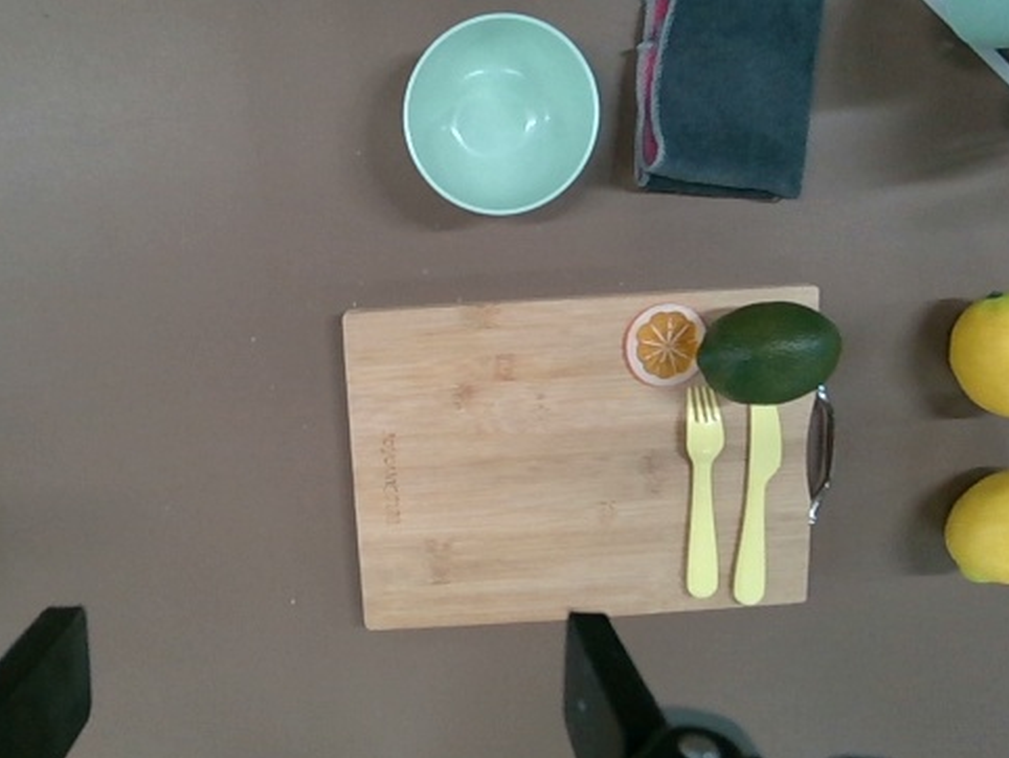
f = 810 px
the cutting board @ (524, 470) observed depth (meters): 0.577
the green bowl @ (501, 112) width (meters): 0.119
the green bowl @ (501, 112) to the cutting board @ (524, 470) straight line (meters): 0.248
